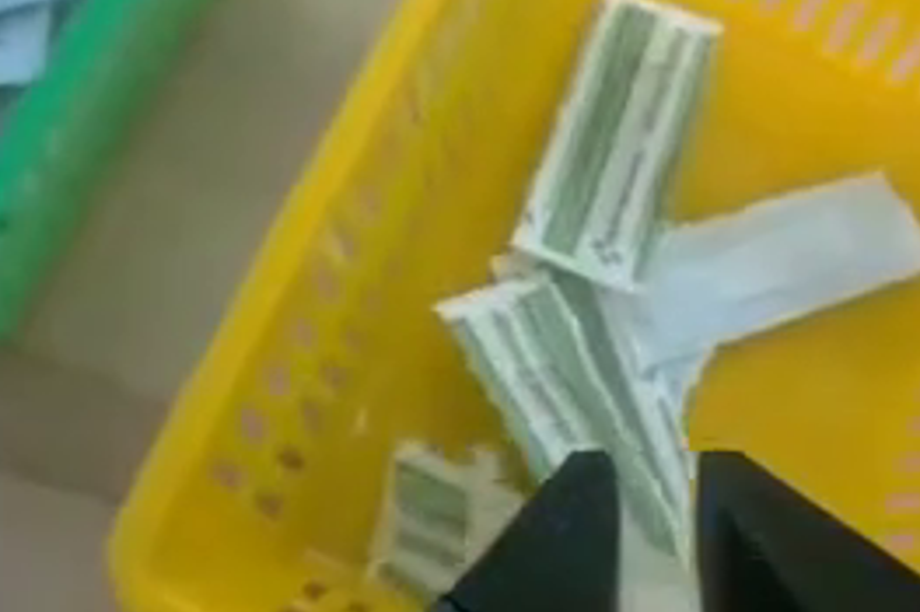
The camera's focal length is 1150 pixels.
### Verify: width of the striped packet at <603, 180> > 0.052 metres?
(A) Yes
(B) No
(B) No

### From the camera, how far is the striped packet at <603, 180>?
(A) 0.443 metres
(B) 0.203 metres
(B) 0.203 metres

